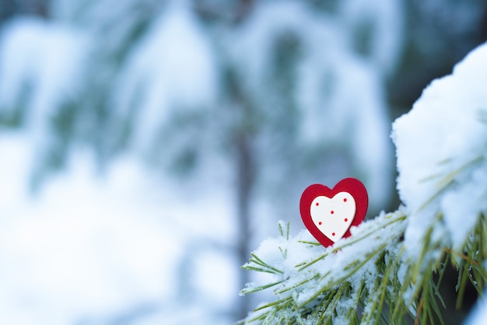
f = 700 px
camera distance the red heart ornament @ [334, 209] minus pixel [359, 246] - 7.0 cm
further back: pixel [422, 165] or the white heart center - The white heart center
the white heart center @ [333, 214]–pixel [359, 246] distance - 6.7 cm
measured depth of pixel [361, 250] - 33.2 cm
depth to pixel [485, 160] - 31.2 cm
